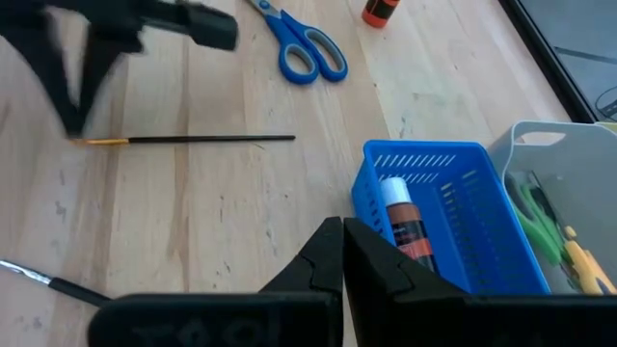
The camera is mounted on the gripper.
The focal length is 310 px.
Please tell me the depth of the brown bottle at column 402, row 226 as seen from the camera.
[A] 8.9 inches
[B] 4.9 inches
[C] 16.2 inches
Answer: A
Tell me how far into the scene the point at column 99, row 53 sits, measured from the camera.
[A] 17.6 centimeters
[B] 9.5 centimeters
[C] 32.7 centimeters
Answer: A
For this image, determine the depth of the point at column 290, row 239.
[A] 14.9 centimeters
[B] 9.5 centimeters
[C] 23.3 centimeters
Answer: C
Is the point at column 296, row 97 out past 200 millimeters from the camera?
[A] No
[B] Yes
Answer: B
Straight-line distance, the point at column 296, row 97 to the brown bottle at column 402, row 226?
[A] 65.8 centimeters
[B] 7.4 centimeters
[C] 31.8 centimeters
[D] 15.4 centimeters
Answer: D
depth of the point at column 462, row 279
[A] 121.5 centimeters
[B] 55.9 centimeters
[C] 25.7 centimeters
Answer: C
